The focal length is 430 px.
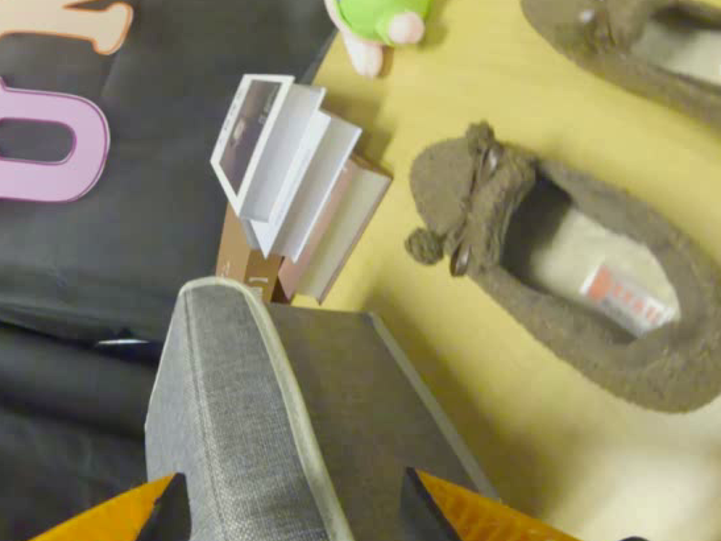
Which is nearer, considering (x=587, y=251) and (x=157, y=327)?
(x=587, y=251)

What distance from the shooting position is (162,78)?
718 mm

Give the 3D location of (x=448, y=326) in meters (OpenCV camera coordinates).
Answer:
(0.069, 0.048, 0.328)

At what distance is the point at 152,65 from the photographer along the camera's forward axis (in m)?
0.691

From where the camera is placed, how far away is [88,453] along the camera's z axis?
0.698m

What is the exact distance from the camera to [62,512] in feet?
1.801

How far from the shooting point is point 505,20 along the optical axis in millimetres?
328

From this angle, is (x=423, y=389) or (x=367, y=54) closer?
(x=423, y=389)

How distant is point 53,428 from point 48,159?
0.676 metres

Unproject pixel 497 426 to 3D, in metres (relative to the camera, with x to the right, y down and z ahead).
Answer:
(0.096, 0.117, 0.264)

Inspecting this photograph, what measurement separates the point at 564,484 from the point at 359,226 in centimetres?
34.0

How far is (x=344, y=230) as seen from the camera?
0.454 metres

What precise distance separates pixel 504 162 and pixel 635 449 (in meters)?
0.190

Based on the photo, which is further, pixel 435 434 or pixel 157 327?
pixel 157 327

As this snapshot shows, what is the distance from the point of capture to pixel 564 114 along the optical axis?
0.893 ft

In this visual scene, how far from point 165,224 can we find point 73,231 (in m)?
0.230

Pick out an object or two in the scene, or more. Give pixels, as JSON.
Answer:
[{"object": "grey storage box lid", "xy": [249, 455]}]

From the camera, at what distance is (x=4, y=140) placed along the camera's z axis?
2.149 feet
